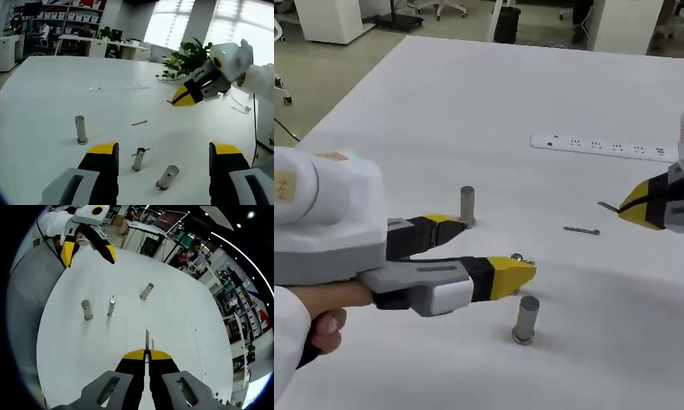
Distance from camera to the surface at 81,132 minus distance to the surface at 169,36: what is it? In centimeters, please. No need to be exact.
Something like -295 cm.

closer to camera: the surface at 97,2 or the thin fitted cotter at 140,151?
the thin fitted cotter at 140,151

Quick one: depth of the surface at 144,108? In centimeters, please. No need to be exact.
The depth is 45 cm.

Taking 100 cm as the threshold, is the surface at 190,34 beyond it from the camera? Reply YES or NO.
YES.

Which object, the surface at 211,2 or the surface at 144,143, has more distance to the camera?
The surface at 211,2 is the more distant one.

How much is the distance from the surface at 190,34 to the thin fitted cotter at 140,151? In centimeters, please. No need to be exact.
My estimate is 312 cm.

